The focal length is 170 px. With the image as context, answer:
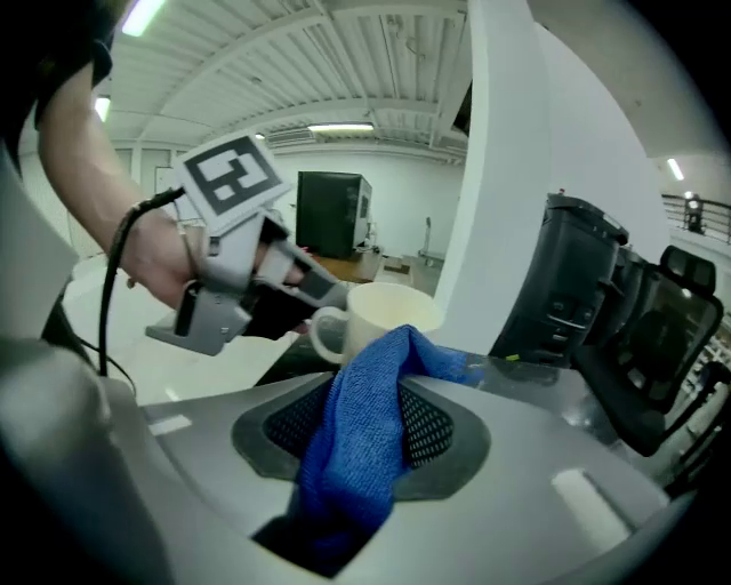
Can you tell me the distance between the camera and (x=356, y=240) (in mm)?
1022

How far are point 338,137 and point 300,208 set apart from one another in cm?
379.2

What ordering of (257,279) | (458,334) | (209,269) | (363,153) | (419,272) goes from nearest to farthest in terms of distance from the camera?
(209,269)
(257,279)
(458,334)
(419,272)
(363,153)

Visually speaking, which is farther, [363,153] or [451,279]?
[363,153]

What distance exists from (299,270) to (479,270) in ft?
1.815

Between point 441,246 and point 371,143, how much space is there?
2.807m

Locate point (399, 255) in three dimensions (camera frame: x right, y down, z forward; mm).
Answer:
(841, -805, 4048)

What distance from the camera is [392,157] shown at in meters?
3.230

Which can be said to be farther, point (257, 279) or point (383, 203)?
point (383, 203)

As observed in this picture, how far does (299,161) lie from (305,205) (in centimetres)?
410.3

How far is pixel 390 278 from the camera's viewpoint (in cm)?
297.8

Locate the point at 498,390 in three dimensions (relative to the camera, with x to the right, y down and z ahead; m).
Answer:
(0.168, 0.127, 0.164)

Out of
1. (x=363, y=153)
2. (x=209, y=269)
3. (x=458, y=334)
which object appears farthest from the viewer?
(x=363, y=153)

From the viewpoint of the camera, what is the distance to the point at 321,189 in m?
0.856

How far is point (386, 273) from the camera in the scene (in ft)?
10.348

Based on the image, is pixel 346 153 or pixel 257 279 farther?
pixel 346 153

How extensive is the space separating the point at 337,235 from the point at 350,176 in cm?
33.3

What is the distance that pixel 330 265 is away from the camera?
3.028ft

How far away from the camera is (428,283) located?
85.14 inches

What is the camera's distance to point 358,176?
79.8 centimetres

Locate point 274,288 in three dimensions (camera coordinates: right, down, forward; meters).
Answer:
(-0.069, 0.000, 0.124)

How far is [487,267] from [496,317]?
0.193 metres

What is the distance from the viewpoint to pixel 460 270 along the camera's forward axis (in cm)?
50.7
